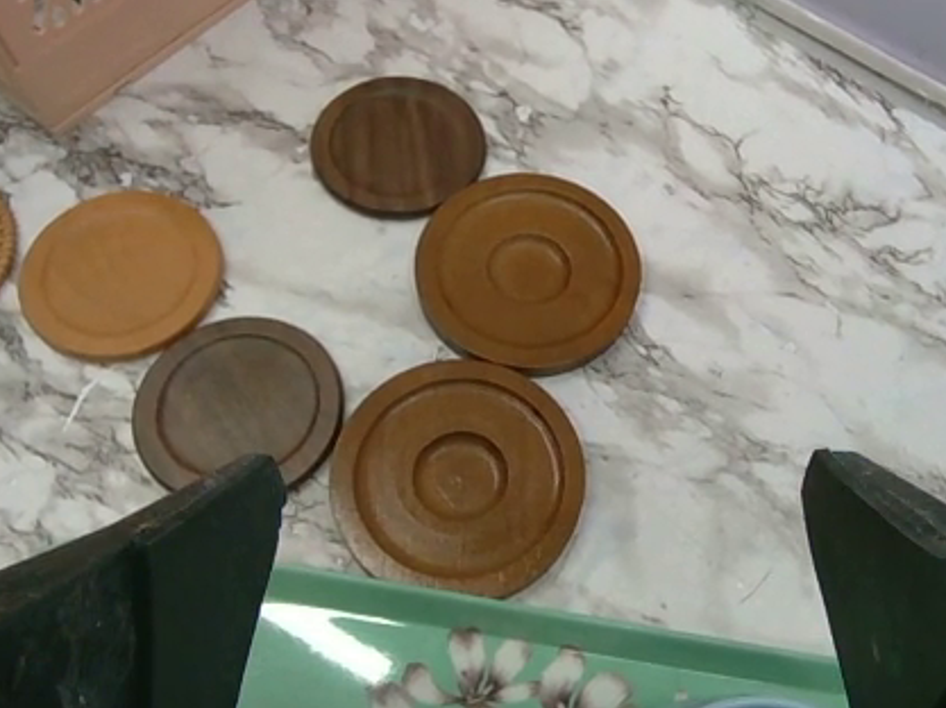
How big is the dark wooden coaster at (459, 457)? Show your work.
Physical size ≈ 10.9 cm
Edge pixels: (336, 455), (584, 496)
Size in the image = √((584 - 336)² + (496 - 455)²) = 251 px
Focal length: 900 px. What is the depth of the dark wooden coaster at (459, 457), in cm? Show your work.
Distance = focal length × physical size / size in the image = 900 × 10.9 / 251 = 39.1 cm
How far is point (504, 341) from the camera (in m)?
0.418
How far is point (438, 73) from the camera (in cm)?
49.3
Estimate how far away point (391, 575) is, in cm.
36.9
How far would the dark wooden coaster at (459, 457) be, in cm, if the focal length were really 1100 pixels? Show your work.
Distance = focal length × physical size / size in the image = 1100 × 10.9 / 251 = 47.8 cm
